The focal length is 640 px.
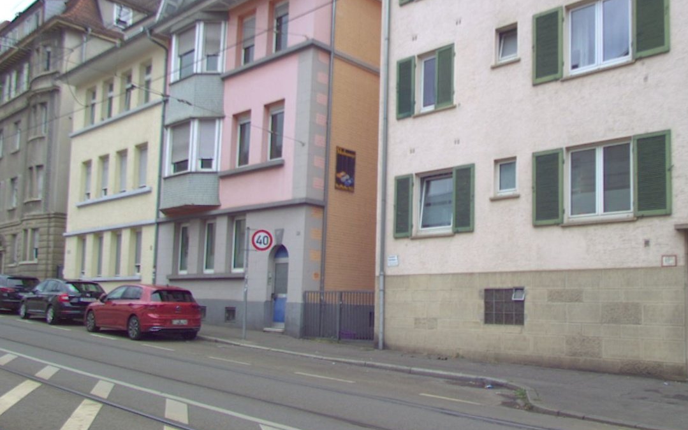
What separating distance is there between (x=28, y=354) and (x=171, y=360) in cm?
319

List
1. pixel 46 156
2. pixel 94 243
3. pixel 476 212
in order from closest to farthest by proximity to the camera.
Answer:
pixel 476 212 < pixel 94 243 < pixel 46 156

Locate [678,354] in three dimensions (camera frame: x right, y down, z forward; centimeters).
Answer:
(578, 234, 1041)

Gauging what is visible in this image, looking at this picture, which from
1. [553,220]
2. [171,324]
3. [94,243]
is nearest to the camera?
[553,220]

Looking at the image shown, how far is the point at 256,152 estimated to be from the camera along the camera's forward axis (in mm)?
20478

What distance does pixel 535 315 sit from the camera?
12.6m

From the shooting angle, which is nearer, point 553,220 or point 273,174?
point 553,220

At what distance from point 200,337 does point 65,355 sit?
327cm

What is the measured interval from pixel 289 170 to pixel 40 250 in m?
20.3

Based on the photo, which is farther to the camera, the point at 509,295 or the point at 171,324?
the point at 171,324

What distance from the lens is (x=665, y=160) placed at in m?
11.0

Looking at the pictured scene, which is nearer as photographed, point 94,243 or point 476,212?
point 476,212

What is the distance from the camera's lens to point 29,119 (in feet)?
120

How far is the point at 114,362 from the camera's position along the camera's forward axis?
13973 millimetres

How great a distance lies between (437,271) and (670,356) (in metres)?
5.49

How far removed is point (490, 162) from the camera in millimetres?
13861

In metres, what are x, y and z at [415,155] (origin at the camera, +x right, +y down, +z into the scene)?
(1.76, -1.41, 15.53)

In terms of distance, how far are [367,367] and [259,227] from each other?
7297 mm

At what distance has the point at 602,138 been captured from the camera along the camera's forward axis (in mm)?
12015

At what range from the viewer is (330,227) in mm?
18998

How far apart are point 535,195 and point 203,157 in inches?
505

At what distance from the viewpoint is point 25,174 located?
3678cm

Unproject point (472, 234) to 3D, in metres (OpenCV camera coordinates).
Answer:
(2.86, 0.41, 13.89)
